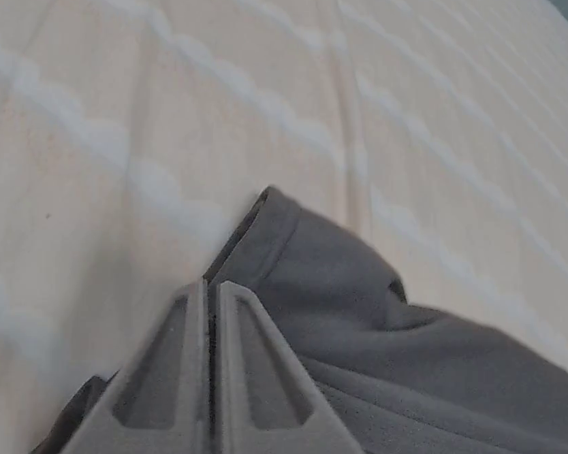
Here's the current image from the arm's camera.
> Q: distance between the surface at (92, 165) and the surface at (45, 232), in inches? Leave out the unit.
1.3
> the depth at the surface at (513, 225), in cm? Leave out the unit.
26.8
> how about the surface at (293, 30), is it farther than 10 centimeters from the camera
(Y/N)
Y
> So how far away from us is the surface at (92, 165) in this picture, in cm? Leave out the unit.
12.9
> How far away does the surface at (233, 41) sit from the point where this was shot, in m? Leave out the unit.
0.184
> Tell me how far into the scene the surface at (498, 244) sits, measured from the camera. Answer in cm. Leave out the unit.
25.0
